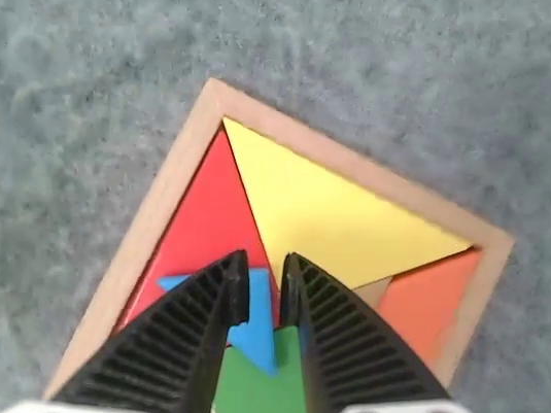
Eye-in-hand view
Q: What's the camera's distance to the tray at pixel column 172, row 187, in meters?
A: Approximately 0.157 meters.
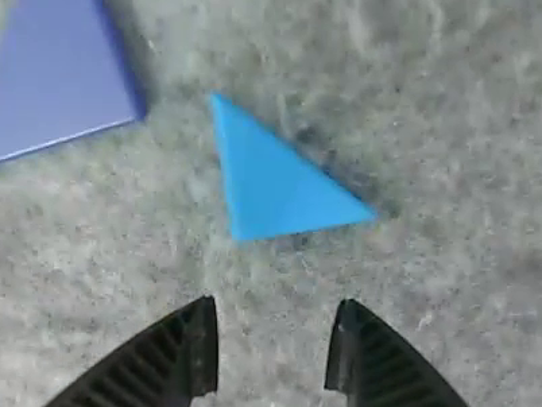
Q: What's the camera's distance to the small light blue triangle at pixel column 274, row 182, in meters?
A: Approximately 0.137 meters.
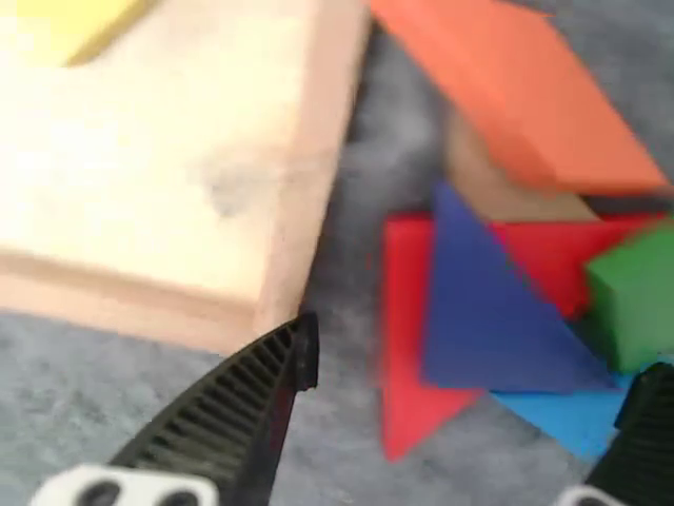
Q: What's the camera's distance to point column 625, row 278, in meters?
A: Approximately 0.102 meters.
